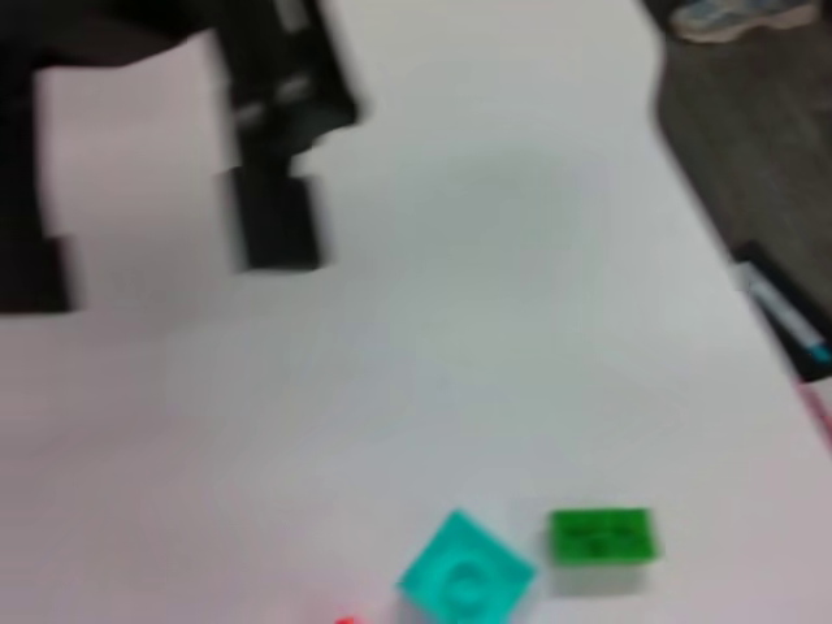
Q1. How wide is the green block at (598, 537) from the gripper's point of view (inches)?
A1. 0.7 in

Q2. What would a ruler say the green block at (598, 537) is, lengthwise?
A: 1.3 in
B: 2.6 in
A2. A: 1.3 in

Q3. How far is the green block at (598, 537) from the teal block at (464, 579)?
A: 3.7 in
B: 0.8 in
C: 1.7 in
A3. C: 1.7 in

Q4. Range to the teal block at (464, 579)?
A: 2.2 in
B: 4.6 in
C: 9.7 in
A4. C: 9.7 in

